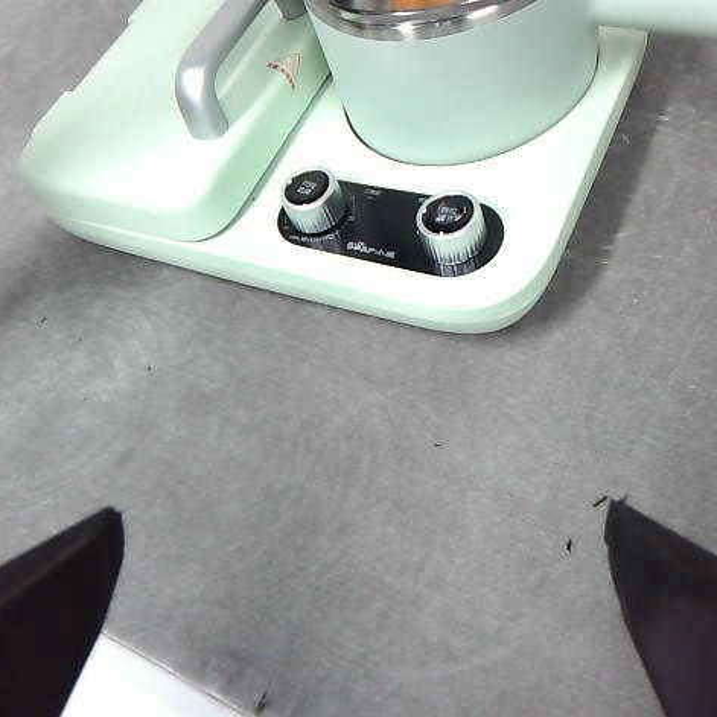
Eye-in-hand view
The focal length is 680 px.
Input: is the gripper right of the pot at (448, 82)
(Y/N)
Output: N
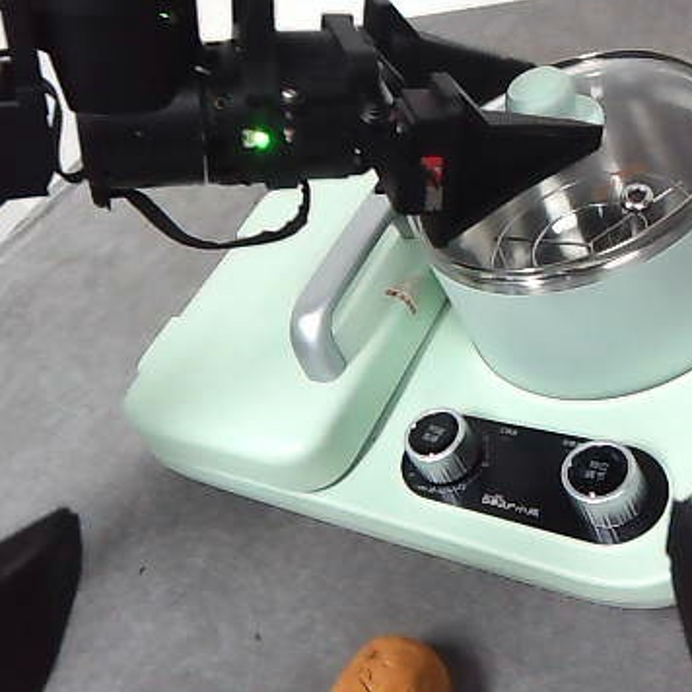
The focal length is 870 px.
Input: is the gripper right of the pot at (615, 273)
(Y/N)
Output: N
